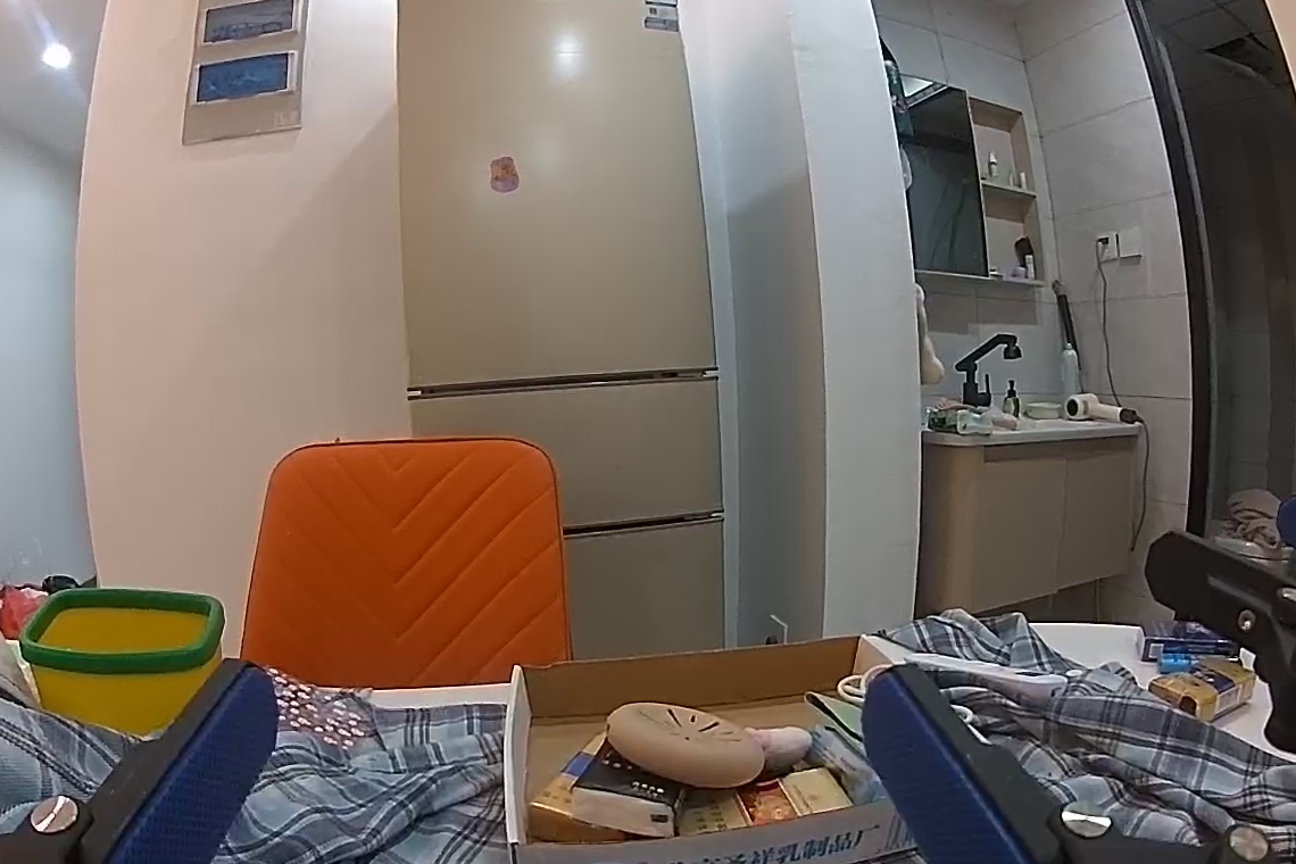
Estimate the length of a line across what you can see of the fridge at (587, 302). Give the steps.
Physical size ~ 52.4 cm
Endpoints: (403, 314), (711, 294)
Apparent size = sqrt((711 - 403)**2 + (314 - 294)**2) = 309 px
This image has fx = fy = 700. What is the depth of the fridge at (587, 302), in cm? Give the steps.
Depth = focal length * physical size / apparent size = 700 * 52.4 / 309 = 118.7 cm
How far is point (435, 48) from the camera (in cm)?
105.6
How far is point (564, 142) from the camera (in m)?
1.109
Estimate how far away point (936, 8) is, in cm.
171.9
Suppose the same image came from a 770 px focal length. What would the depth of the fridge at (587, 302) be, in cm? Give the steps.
Depth = focal length * physical size / apparent size = 770 * 52.4 / 309 = 130.6 cm
